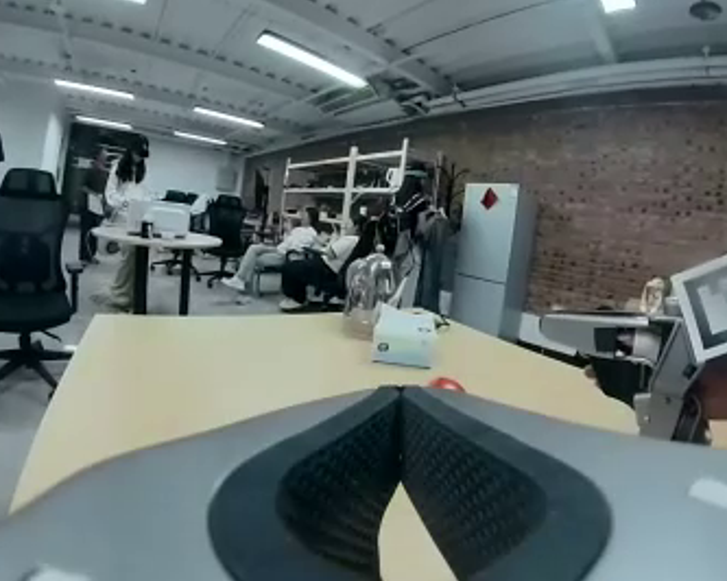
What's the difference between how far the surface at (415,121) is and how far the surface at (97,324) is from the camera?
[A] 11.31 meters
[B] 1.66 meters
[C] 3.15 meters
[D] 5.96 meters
C
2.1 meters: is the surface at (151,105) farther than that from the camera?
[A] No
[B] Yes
B
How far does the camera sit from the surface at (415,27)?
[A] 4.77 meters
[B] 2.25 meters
B
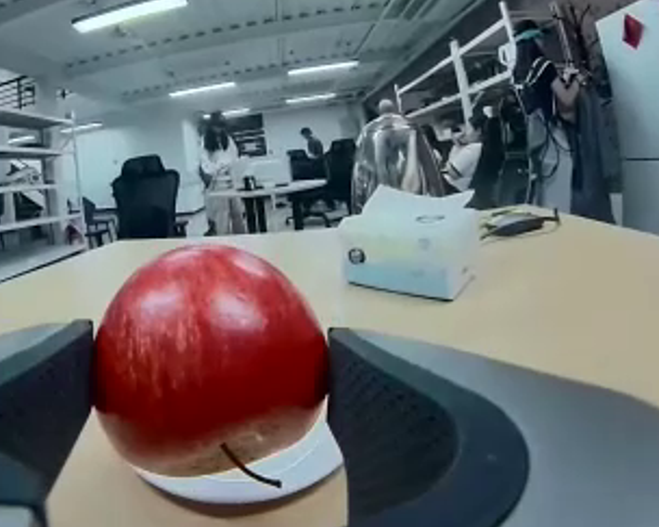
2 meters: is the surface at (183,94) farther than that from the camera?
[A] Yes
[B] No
A
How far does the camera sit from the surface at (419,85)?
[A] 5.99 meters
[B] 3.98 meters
B
